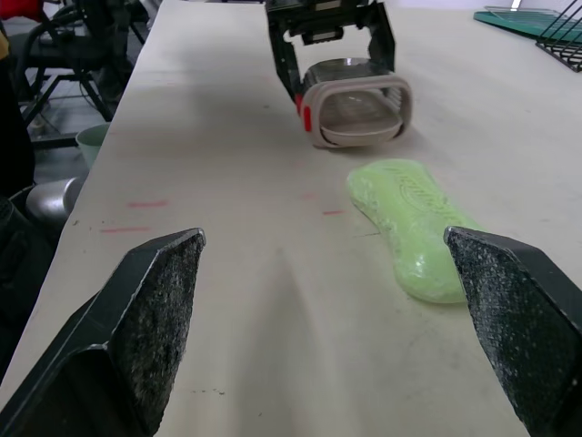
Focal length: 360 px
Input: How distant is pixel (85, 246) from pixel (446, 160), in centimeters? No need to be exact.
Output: 23 cm
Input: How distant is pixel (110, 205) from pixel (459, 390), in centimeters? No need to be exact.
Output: 18 cm
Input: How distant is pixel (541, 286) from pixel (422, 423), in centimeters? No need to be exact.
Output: 6 cm
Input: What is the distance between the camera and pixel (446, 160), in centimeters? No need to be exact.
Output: 25 cm
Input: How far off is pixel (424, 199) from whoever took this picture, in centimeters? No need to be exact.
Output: 17 cm
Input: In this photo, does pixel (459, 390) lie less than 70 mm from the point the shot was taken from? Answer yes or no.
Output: no
